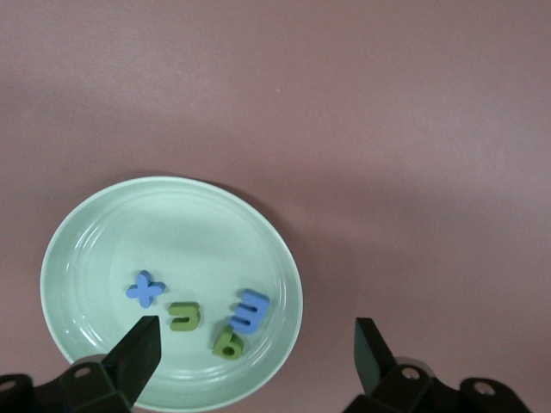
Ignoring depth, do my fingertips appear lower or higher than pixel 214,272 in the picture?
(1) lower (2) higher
1
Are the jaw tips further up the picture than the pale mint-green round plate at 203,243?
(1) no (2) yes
1
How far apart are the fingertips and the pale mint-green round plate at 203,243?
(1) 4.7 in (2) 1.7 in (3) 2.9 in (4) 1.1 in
1
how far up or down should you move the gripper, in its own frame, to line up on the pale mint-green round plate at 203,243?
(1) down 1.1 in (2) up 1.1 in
2
